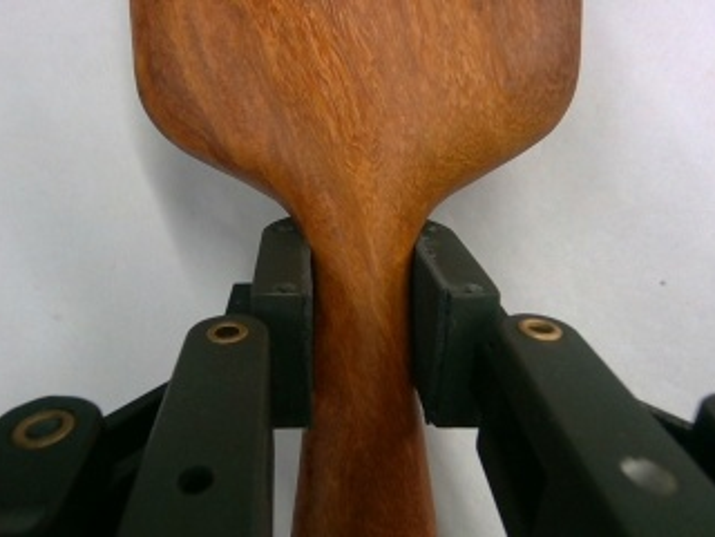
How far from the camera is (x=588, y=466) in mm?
51

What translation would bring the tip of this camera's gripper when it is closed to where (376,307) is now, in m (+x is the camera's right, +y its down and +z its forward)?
(0.004, 0.000, -0.026)

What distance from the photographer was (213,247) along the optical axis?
0.387 ft

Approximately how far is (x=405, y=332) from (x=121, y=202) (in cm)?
8.0

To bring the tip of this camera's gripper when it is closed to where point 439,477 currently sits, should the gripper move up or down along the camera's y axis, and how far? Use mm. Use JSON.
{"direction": "down", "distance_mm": 40}

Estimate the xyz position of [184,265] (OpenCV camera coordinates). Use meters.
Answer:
(-0.043, -0.001, 0.116)

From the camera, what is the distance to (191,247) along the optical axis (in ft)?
0.385

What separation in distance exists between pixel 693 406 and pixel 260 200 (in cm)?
11.2

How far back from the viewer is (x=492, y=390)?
7.5 cm

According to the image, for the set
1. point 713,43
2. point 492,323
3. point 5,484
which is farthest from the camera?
point 713,43

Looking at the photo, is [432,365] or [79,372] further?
[79,372]

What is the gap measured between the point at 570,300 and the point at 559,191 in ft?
0.092

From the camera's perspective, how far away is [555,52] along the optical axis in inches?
3.71

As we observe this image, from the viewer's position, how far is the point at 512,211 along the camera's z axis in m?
0.125

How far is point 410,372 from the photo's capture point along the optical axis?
3.49 inches

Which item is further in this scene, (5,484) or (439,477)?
(439,477)

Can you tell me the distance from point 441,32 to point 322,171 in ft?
0.107

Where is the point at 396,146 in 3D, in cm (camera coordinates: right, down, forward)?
(0.7, -2.2, 8.9)

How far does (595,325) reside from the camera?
120mm

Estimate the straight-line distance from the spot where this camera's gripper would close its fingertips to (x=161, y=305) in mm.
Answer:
47

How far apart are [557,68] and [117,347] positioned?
4.38 inches

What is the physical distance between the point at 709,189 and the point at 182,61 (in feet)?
0.425

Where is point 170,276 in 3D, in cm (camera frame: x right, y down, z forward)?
(-4.6, 0.2, 11.5)

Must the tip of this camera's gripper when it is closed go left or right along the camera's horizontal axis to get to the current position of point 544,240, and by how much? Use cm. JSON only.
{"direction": "right", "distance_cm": 4.6}

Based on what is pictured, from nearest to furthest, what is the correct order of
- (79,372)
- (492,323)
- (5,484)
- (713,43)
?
(5,484)
(492,323)
(79,372)
(713,43)

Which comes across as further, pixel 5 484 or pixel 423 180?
pixel 423 180

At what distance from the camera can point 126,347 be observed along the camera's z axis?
0.111 meters
